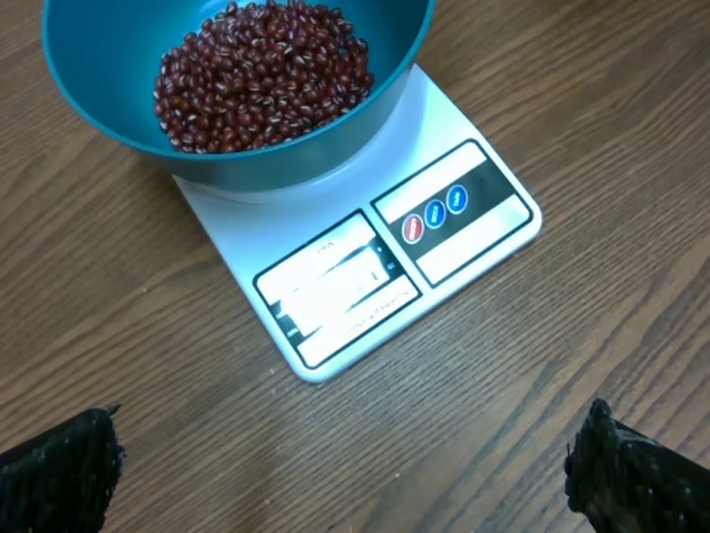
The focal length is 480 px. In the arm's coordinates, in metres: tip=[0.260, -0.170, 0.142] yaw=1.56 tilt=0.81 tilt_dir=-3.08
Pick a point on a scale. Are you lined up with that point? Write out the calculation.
Scale: pixel (354, 246)
Spot straight below the gripper: (374, 442)
Error right in the picture ≈ -0.009 m
Error up in the picture ≈ 0.095 m
Picture right, in the arm's axes = (cos(yaw), sin(yaw)) = (cos(1.56), sin(1.56)) = (0.011, 1.000)
Picture up, in the arm's axes = (-sin(yaw), cos(yaw)) = (-1.000, 0.011)
Move = error right × picture right + error up × picture up = -0.009 × (0.011, 1.000) + 0.095 × (-1.000, 0.011) = (-0.095, -0.008) m
Goal = tip + move = (0.260, -0.170) + (-0.095, -0.008) = (0.165, -0.178) m
Length of the move = √((-0.095)² + (-0.008)²) = 0.095 m
Lined up (within 0.02 m)? 0.095 ≥ 0.02, so no
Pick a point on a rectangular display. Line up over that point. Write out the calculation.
Rectangular display: pixel (340, 286)
Spot straight below the gripper: (374, 442)
Error right in the picture ≈ -0.016 m
Error up in the picture ≈ 0.074 m
Picture right, in the arm's axes = (cos(yaw), sin(yaw)) = (cos(1.56), sin(1.56)) = (0.011, 1.000)
Picture up, in the arm's axes = (-sin(yaw), cos(yaw)) = (-1.000, 0.011)
Move = error right × picture right + error up × picture up = -0.016 × (0.011, 1.000) + 0.074 × (-1.000, 0.011) = (-0.074, -0.015) m
Goal = tip + move = (0.260, -0.170) + (-0.074, -0.015) = (0.186, -0.185) m
Length of the move = √((-0.074)² + (-0.015)²) = 0.076 m
Lined up before moving (within 0.02 m)? 0.076 ≥ 0.02, so no
